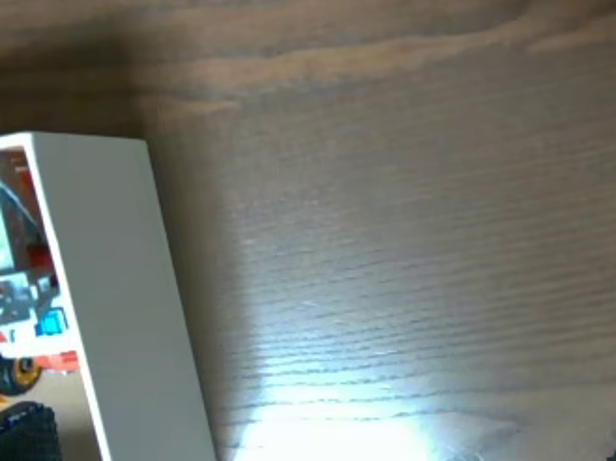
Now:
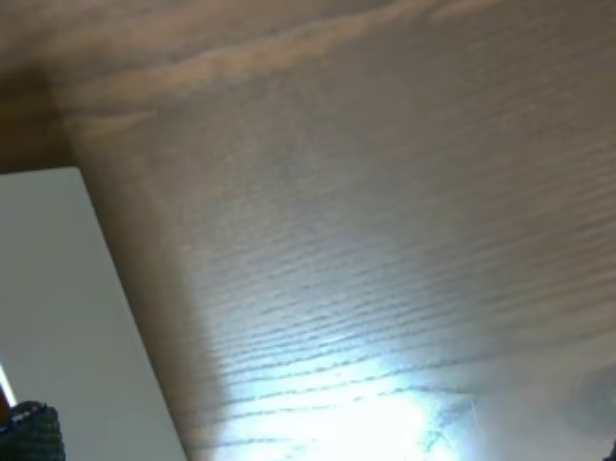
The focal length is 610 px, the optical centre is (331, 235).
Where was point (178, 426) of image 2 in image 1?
[212, 422]
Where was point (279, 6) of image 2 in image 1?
[380, 16]
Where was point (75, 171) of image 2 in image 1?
[145, 147]
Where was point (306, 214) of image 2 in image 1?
[376, 223]
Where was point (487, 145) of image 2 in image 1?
[565, 179]
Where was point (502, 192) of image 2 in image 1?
[573, 226]
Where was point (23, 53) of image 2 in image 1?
[112, 25]
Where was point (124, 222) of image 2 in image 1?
[189, 207]
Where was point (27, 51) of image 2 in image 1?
[116, 24]
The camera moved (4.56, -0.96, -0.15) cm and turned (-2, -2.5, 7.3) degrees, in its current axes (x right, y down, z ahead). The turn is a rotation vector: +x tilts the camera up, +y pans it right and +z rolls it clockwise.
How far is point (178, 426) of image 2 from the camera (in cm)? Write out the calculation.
In image 1: (212, 422)
Lens distortion: small
With the camera's turn undone = (212, 422) rotated by (2, 2.5, -7.3) degrees = (263, 409)
Disparity in x = 263 - 178 = 85 px
Pixels from centre = 263 - 331 = -68 px
Depth = (focal length · move right - pixels from centre · move ahead) / disparity = (610 · 4.56 - (-68) · (-0.15)) / 85 = (2781.6 - 10.2) / 85 = 2771.4 / 85 = 32.6 cm
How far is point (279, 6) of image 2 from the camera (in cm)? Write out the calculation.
In image 1: (380, 16)
Lens distortion: small
With the camera's turn undone = (380, 16) rotated by (2, 2.5, -7.3) degrees = (378, -15)
Disparity in x = 378 - 279 = 99 px
Pixels from centre = 378 - 331 = 47 px
Depth = (focal length · move right - pixels from centre · move ahead) / disparity = (610 · 4.56 - 47 · (-0.15)) / 99 = (2781.6 - (-7.05)) / 99 = 2788.65 / 99 = 28.2 cm
